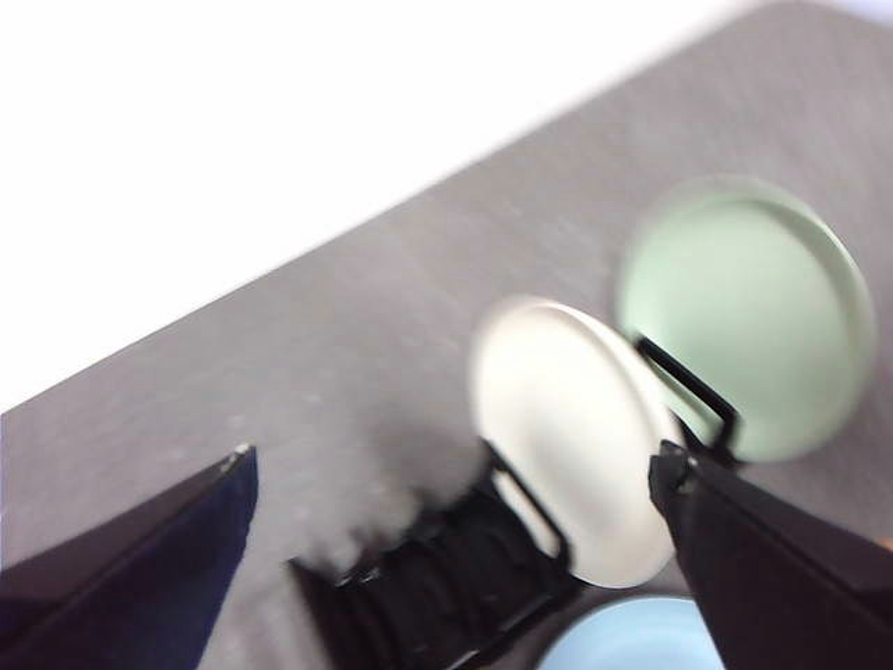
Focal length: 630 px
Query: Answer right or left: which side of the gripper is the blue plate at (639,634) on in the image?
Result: right
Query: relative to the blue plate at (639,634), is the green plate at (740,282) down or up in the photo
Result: up
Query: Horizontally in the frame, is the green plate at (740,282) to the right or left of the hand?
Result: right
